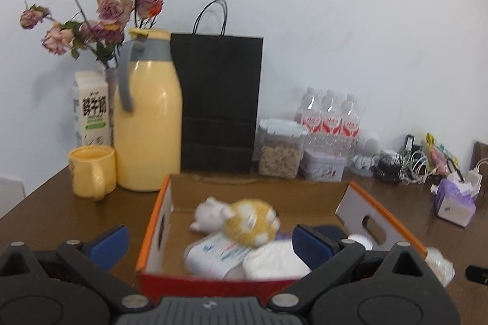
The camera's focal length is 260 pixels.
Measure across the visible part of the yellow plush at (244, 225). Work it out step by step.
Physical size ≈ 6.3 cm
Edges: (225, 233), (275, 213)
Apparent size = sqrt((275 - 225)^2 + (233 - 213)^2) = 54 px
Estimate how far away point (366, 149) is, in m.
0.66
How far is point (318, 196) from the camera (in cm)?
43.2
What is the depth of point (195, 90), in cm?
58.3
